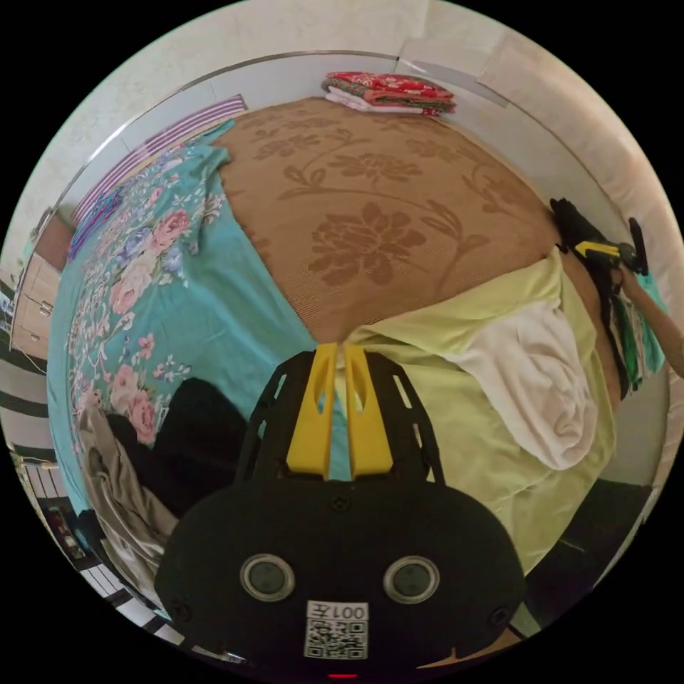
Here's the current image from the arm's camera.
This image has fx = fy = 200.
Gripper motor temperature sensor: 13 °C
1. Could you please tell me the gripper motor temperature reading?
The gripper motor temperature is 13 °C.
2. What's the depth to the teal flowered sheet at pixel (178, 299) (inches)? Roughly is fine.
about 9 inches
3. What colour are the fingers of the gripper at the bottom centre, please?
Bright yellow.
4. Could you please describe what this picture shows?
A wide round view from a gripper with yellow fingers shows a brown floral-patterned cover with various fabrics and clothes spread on and around it, while a hand holds another black and yellow gripper at the right.
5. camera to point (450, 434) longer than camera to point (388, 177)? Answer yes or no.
no
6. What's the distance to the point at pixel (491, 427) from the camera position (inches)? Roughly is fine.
about 8 inches
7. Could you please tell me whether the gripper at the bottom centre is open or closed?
The gripper appears to be closed, or very nearly so.
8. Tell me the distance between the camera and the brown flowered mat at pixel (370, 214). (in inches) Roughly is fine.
about 12 inches
